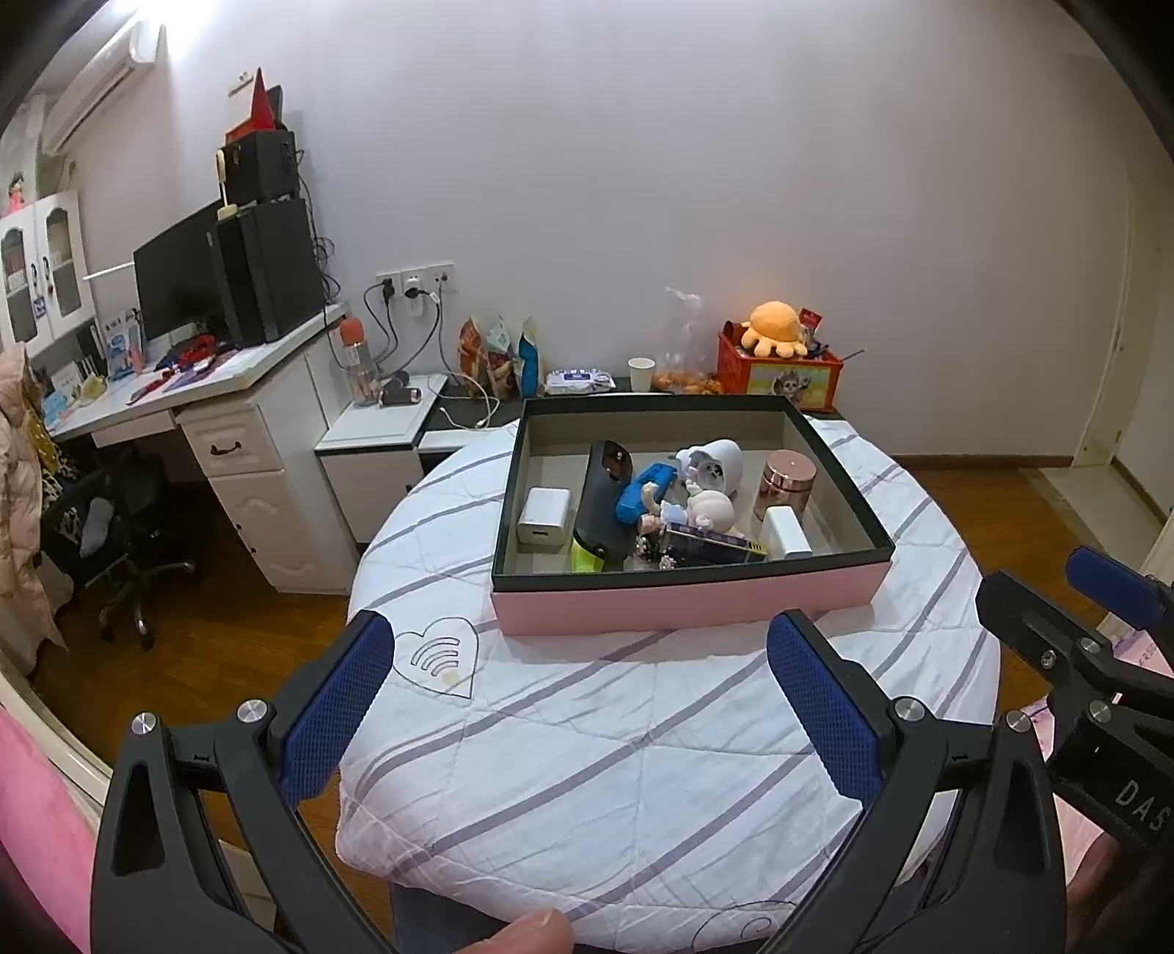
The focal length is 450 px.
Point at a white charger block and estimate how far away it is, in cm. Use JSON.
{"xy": [543, 514], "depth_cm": 36.4}
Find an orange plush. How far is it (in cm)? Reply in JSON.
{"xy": [774, 328], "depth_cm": 108.5}
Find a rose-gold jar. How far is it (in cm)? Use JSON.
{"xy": [786, 481], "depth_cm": 33.9}
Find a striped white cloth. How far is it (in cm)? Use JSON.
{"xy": [624, 734], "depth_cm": 23.6}
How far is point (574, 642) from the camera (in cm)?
29.2
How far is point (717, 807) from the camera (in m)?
0.191
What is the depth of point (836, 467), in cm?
34.9
